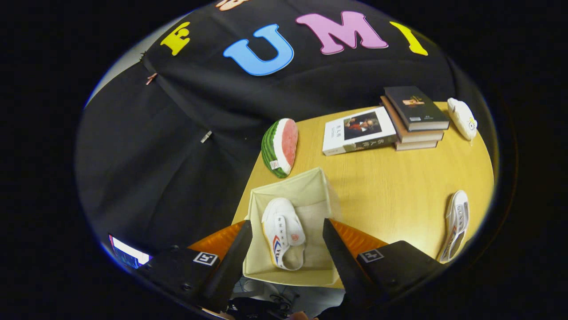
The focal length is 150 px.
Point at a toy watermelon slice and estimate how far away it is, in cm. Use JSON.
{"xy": [279, 147], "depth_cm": 54.8}
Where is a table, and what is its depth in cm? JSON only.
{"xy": [390, 190], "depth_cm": 33.8}
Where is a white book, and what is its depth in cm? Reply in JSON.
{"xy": [357, 131], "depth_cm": 46.1}
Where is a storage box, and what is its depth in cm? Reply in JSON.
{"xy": [305, 186], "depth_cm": 34.0}
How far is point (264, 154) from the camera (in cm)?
59.9
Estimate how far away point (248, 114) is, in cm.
83.5
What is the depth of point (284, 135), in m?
0.573
